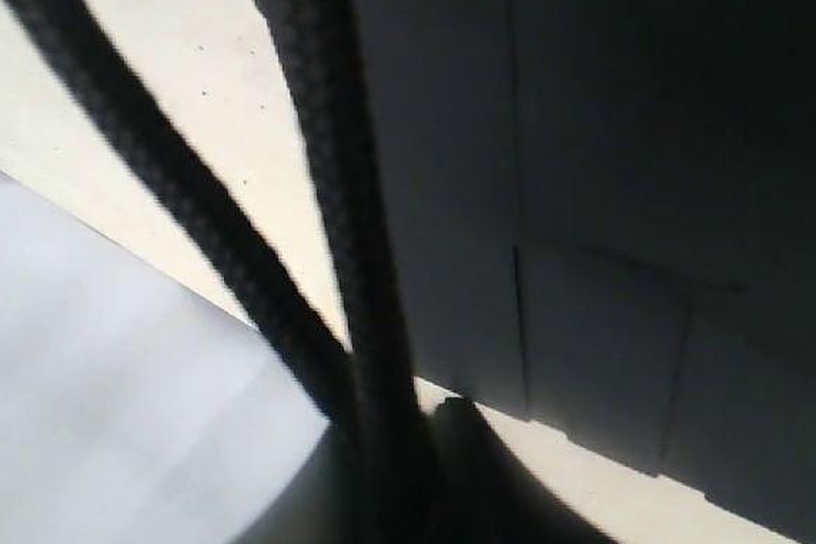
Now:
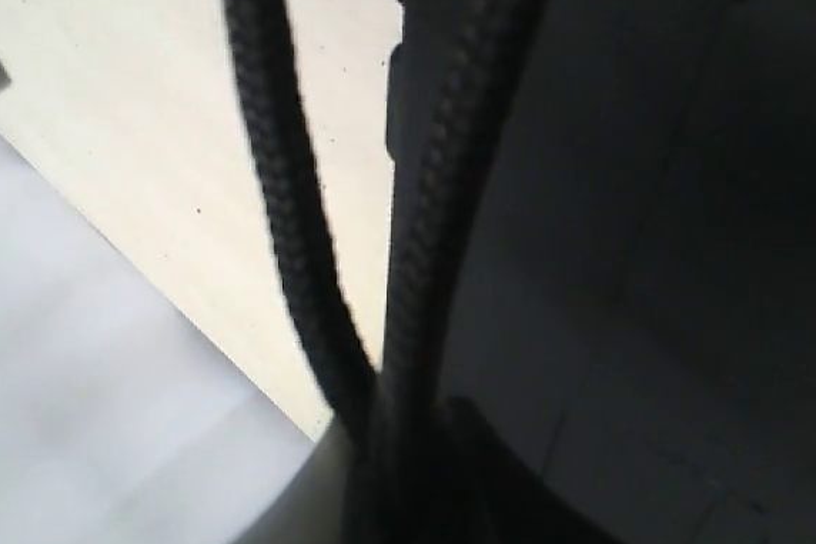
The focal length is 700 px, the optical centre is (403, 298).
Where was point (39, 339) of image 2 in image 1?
[53, 342]
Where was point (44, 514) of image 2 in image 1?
[92, 507]
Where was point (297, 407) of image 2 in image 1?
hidden
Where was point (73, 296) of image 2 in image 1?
[78, 295]
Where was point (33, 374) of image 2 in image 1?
[54, 377]
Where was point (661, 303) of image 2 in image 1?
[561, 80]
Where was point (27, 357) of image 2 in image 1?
[46, 362]
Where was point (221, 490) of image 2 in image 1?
[259, 452]
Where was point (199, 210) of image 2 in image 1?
hidden
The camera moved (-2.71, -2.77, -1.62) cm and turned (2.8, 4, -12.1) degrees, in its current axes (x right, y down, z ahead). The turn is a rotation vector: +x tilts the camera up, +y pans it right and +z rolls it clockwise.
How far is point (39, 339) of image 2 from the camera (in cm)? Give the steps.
Same point in image 1: (53, 342)
Lens distortion: small
With the camera's turn undone = (53, 342) rotated by (-2.8, -4, 12.1) degrees = (-16, 296)
Parallax in x = -16 - 39 = -55 px
Pixels from centre = -16 - 403 = -419 px
Depth = (focal length × move right - pixels from centre × move ahead) / parallax = (700 × (-2.71) - (-419) × (-1.62)) / (-55) = (-1897 - 678.78) / (-55) = -2575.78 / (-55) = 46.8 cm
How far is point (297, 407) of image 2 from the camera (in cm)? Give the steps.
Same point in image 1: hidden, so can't triangulate
Depth by eye ≈ 45.7 cm
